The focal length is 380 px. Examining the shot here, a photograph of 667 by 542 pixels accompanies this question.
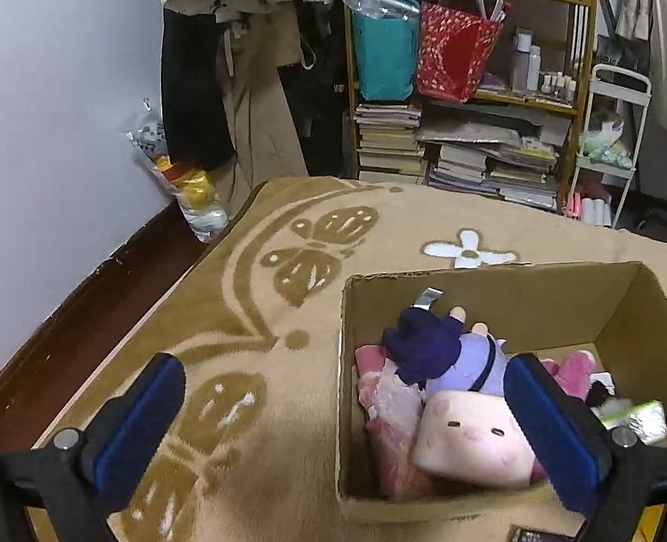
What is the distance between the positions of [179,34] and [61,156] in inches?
17.99

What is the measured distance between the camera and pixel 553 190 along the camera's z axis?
1039 millimetres

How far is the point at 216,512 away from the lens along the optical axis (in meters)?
0.235

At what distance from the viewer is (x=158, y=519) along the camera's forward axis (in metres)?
0.231

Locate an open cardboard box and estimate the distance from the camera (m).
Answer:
(511, 289), 0.252 m

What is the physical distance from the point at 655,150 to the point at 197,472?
1582mm

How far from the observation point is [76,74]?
748 millimetres

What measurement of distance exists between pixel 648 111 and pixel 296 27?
3.967 feet

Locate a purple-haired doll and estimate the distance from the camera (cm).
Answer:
[443,351], 24.8 cm

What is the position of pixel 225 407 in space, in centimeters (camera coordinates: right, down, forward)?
(-9.5, 12.1, 31.1)

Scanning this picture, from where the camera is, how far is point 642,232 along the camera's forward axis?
103.9cm

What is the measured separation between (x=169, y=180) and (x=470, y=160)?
0.912 metres

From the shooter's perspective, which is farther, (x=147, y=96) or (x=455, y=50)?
(x=147, y=96)

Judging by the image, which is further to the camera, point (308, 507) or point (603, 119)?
point (603, 119)

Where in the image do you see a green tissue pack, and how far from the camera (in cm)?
[637,415], 15.8 cm

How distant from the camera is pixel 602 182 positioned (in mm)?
1059

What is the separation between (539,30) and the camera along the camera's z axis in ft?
2.902

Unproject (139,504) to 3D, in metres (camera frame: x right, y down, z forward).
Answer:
(-0.162, 0.196, 0.241)

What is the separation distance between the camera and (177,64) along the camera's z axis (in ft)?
2.735

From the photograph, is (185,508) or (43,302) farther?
(43,302)
